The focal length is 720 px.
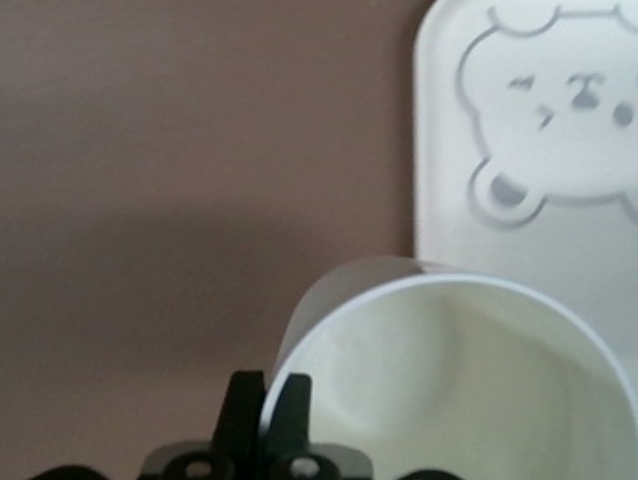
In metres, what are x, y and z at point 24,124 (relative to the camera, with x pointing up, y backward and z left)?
(0.050, -0.300, 0.126)

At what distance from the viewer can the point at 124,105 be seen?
11.69 inches

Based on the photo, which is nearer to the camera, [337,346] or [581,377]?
[581,377]

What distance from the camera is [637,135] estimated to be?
28.9cm

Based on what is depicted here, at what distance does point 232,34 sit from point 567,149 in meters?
0.15

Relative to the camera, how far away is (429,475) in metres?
0.12

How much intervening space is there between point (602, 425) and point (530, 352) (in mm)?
30

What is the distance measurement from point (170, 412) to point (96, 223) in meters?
0.09

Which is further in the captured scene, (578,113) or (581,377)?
(578,113)

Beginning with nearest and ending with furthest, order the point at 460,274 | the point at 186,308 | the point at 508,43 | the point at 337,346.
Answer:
the point at 460,274
the point at 337,346
the point at 508,43
the point at 186,308

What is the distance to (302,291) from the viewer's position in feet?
1.02

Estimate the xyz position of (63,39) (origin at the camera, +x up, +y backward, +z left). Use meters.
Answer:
(0.085, -0.292, 0.108)

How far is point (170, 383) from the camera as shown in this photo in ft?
1.06

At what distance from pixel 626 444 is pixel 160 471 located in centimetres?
9.2

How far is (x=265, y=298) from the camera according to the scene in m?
0.31

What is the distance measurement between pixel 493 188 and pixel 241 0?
130 millimetres

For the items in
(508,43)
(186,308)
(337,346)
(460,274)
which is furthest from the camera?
(186,308)

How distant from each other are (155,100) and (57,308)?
0.335 feet

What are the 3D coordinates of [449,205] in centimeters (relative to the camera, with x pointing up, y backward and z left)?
(1.5, -29.7, -5.4)

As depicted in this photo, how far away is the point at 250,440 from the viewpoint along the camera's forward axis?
137 millimetres

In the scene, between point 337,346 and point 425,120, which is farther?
point 425,120

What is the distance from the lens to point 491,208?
11.70 inches

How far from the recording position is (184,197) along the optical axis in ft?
1.00
